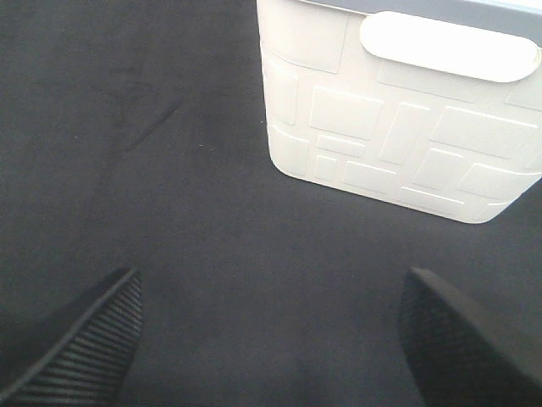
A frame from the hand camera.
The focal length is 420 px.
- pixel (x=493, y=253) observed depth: 360 millimetres
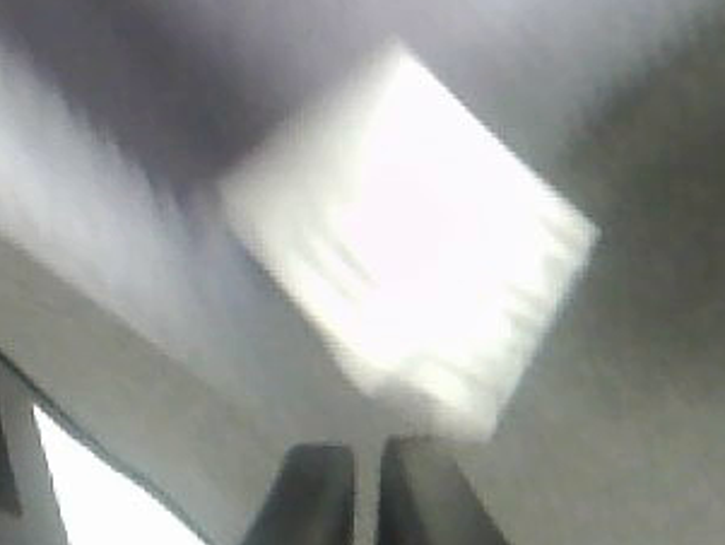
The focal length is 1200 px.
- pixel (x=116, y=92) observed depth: 166 millimetres
